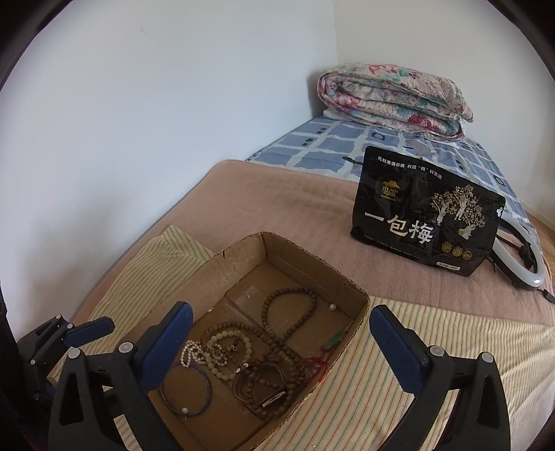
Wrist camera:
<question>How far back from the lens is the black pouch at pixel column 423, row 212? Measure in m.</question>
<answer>0.251</answer>
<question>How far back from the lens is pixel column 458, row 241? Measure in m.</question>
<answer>0.230</answer>
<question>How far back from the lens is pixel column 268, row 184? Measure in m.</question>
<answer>0.470</answer>
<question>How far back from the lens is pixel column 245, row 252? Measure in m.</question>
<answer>0.278</answer>
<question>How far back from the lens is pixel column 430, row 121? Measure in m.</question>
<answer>0.659</answer>
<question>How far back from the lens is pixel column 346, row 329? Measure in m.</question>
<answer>0.230</answer>
